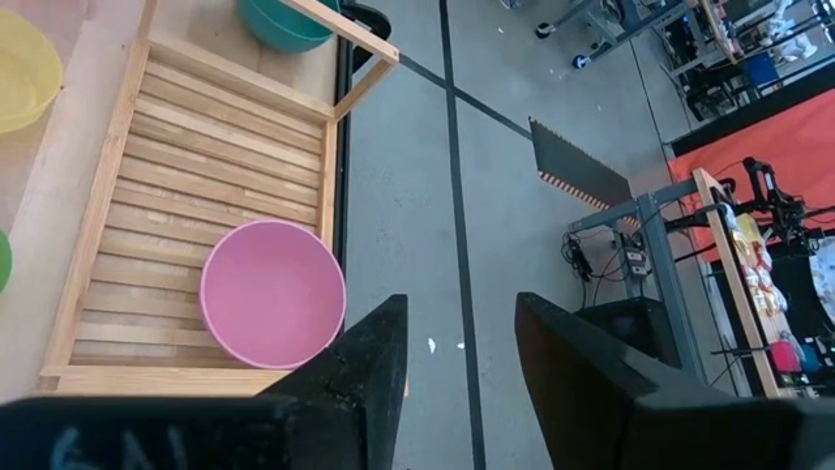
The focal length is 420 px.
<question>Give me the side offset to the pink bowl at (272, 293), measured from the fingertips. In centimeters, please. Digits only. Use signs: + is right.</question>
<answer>-17.5</answer>
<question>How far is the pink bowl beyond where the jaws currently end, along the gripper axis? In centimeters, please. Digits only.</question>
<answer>32.4</answer>
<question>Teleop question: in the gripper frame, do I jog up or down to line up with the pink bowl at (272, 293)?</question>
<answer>down</answer>
